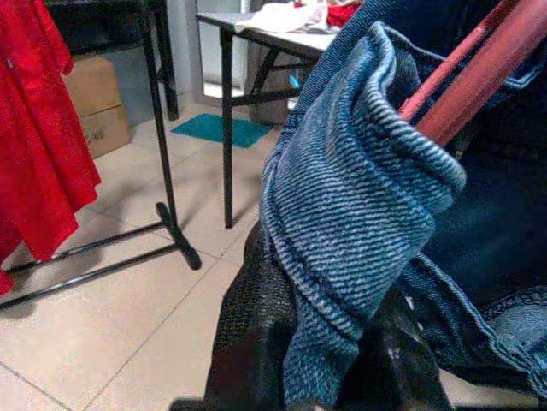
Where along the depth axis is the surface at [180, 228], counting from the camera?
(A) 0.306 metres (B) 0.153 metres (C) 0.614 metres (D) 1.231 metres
(D)
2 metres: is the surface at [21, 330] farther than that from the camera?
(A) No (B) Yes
(A)
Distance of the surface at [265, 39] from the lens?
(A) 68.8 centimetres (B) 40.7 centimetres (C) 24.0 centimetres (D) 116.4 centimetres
(A)
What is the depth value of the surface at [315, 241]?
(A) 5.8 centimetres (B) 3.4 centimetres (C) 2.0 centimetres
(A)
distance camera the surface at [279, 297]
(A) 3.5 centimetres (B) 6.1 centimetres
(B)
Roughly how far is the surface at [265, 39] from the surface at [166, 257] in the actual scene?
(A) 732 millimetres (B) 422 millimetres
(A)
